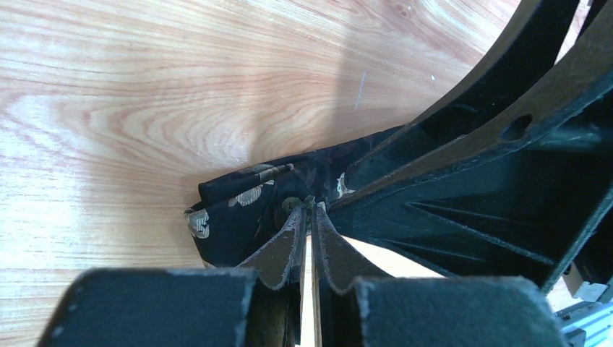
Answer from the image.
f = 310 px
The fabric at (234, 213) and the surface at (523, 241): which one is nearer to the camera? -> The surface at (523, 241) is in front.
how about the surface at (69, 136), is it farther than 80 millimetres from the camera
True or false? -> True.
I'd like the distance from the camera to the surface at (40, 148). (in mm) Roughly is fine. -> The depth is 113 millimetres.
I'm trying to tell which is farther from the camera, the surface at (198, 97) or the surface at (159, 314). -> I'd go with the surface at (198, 97).
